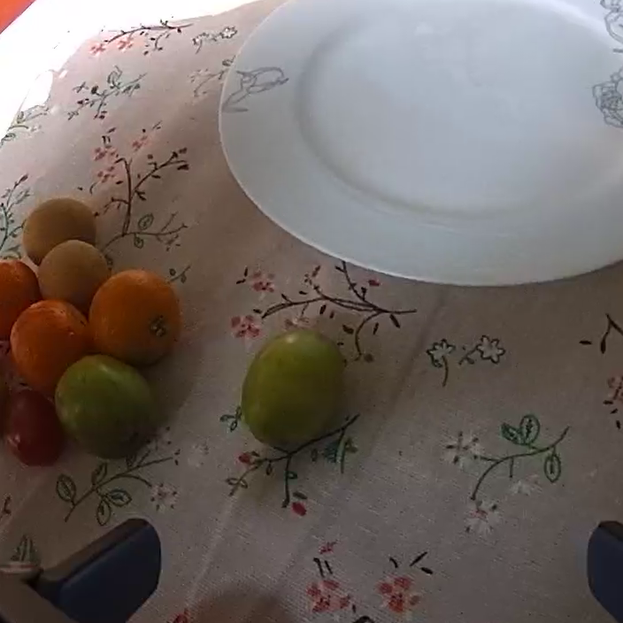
Query: Which sits in front relative to the camera, the white plate at [438, 114] or the green fruit at [291, 397]? Return JSON.
Result: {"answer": "green fruit"}
Query: will need to grip the green fruit at [291, 397], how wide is it
(in centimeters) Return JSON.
Result: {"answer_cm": 2.8}
